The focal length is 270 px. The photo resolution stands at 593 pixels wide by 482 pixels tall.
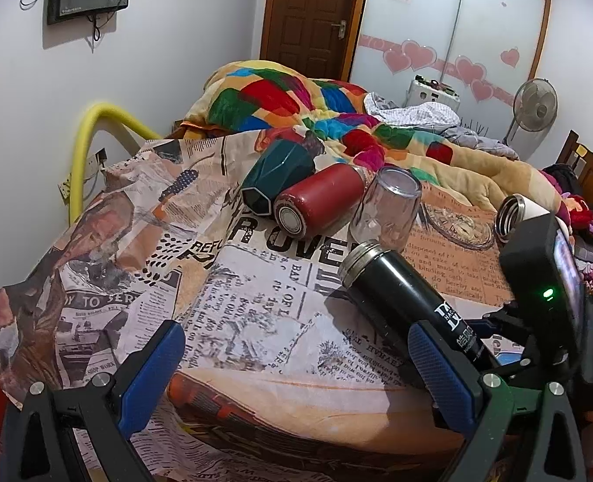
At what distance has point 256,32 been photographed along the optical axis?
7.073 feet

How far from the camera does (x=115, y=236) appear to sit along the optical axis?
1.121ft

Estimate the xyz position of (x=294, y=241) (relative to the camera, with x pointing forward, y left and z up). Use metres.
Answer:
(0.310, 0.002, 0.000)

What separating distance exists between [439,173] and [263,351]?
2.215 feet

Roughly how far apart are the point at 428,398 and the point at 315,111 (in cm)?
87.9

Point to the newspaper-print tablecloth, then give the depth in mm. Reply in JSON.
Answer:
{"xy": [253, 306], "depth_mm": 245}

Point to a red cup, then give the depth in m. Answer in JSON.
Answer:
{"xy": [318, 204], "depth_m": 0.282}

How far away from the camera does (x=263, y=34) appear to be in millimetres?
2165

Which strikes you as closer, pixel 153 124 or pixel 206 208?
pixel 206 208

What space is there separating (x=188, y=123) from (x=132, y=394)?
0.853 meters

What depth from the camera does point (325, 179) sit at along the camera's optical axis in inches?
11.91

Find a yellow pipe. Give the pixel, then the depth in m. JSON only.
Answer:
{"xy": [78, 158], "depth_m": 0.799}

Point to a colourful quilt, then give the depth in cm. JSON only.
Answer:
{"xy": [296, 97], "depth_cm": 75.2}

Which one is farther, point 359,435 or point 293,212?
point 293,212

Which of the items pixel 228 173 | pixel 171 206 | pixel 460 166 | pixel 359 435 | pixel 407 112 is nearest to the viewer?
pixel 359 435

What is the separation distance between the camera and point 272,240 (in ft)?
1.007

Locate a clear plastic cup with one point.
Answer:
(386, 210)

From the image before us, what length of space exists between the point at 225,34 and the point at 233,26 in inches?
6.68

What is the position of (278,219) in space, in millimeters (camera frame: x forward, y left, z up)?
(303, 20, 24)

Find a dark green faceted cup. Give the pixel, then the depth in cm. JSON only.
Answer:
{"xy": [277, 175], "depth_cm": 30.3}

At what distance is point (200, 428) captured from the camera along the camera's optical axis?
0.185 metres

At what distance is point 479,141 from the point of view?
70.8 cm

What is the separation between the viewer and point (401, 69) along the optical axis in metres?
1.673
